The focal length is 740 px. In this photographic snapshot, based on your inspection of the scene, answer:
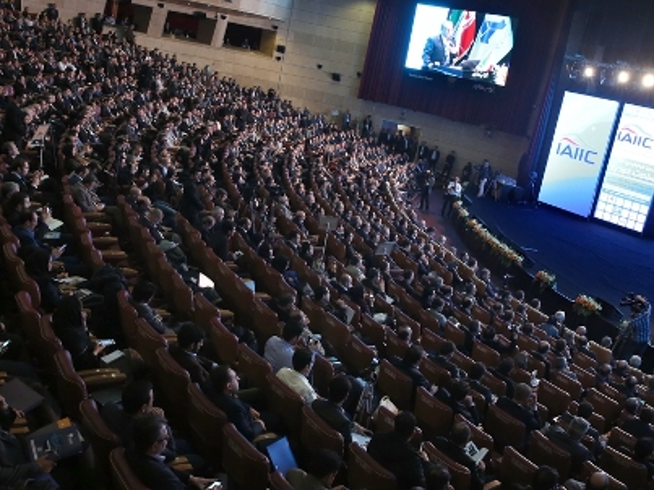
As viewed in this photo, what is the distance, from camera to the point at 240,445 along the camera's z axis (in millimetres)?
3844

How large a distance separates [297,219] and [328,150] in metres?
7.31

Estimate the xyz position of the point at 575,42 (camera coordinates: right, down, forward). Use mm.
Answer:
(6928, -5634, 20460)

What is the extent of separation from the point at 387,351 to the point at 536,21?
18.7 meters

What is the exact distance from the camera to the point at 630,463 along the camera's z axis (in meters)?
5.45

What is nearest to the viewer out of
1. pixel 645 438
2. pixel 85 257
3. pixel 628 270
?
pixel 645 438

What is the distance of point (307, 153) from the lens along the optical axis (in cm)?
1667

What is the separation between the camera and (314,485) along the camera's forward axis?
365 cm

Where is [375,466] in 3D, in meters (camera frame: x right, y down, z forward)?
(0.27, 1.24, 4.09)

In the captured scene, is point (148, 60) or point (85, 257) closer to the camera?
point (85, 257)

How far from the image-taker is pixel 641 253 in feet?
49.8

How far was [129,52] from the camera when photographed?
20.3 metres

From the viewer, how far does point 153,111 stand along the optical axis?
14.7 m

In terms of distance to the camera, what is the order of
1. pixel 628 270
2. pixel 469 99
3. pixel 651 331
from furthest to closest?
pixel 469 99 → pixel 628 270 → pixel 651 331

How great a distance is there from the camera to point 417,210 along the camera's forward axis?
63.3 ft

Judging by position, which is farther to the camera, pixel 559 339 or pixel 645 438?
pixel 559 339

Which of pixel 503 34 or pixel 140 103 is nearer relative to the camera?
pixel 140 103

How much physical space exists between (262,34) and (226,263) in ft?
72.1

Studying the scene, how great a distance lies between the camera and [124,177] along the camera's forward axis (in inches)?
384

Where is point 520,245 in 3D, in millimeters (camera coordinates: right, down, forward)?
(3930, 17, 14890)

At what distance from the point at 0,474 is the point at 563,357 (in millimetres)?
6157

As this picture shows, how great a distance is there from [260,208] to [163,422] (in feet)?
25.4

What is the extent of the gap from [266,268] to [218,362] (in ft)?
7.46
